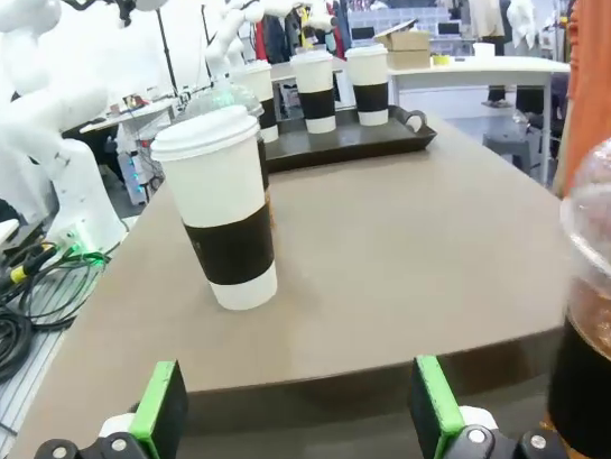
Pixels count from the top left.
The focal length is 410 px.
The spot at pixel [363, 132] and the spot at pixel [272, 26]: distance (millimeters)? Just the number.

3568

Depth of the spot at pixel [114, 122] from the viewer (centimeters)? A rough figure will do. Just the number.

217

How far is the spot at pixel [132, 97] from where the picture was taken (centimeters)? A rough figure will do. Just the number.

222

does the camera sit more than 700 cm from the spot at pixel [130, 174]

No

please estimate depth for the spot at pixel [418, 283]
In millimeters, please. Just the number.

359

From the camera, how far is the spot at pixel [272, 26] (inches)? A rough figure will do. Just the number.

150

